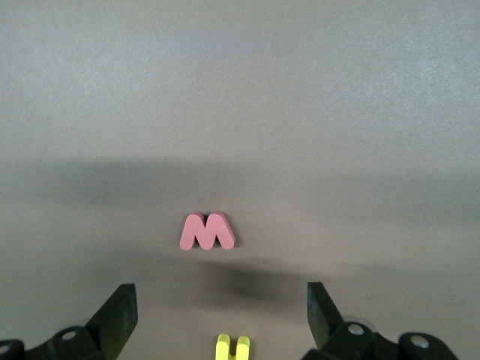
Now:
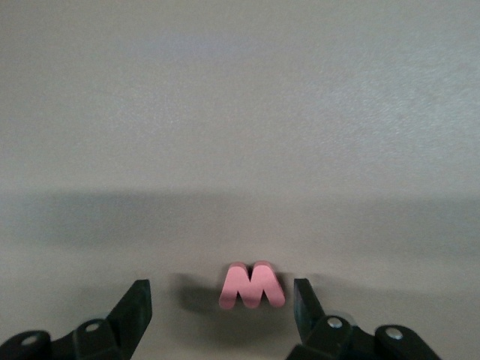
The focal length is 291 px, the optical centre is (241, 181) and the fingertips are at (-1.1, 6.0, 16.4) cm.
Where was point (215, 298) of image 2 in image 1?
[177, 241]
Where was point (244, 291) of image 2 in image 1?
[200, 236]
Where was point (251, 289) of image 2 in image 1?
[206, 234]
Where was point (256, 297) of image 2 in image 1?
[210, 240]
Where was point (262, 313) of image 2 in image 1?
[217, 254]
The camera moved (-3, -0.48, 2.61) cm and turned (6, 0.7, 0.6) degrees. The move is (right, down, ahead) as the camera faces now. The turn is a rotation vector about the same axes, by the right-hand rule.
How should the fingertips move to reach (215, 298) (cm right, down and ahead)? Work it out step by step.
In image 1: (177, 241)
Lens distortion: small
Corrected for the turn = (177, 241) rotated by (-6, -0.7, -0.6) degrees = (172, 275)
Parallax in x = 172 - 215 = -43 px
Pixels from centre = 172 - 241 = -69 px
Depth = (focal length · move right - pixels from centre · move ahead) / parallax = (291 · (-3) - (-69) · 2.61) / (-43) = (-873 - (-180.09)) / (-43) = -692.91 / (-43) = 16.1 cm
Right of the camera = (x - centre x) · depth / focal length = (215 - 241) · 16.1 / 291 = -1.4 cm
Down from the camera = (y - centre y) · depth / focal length = (298 - 181) · 16.1 / 291 = 6.5 cm
From the fingertips = (right, down, depth) - fingertips = (-1.4, 6.5, 16.1) - (-1.1, 6.0, 16.4) = (-0.3, 0.5, -0.3) cm
Between the fingers? yes
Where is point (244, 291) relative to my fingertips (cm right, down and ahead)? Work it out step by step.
In image 1: (200, 236)
Lens distortion: small
Corrected for the turn = (200, 236) rotated by (-6, -0.7, -0.6) degrees = (196, 269)
Parallax in x = 196 - 244 = -48 px
Pixels from centre = 196 - 241 = -45 px
Depth = (focal length · move right - pixels from centre · move ahead) / parallax = (291 · (-3) - (-45) · 2.61) / (-48) = (-873 - (-117.45)) / (-48) = -755.55 / (-48) = 15.7 cm
Right of the camera = (x - centre x) · depth / focal length = (244 - 241) · 15.7 / 291 = 0.2 cm
Down from the camera = (y - centre y) · depth / focal length = (291 - 181) · 15.7 / 291 = 5.9 cm
From the fingertips = (right, down, depth) - fingertips = (0.2, 5.9, 15.7) - (-1.1, 6.0, 16.4) = (1.3, -0.1, -0.7) cm
Between the fingers? yes
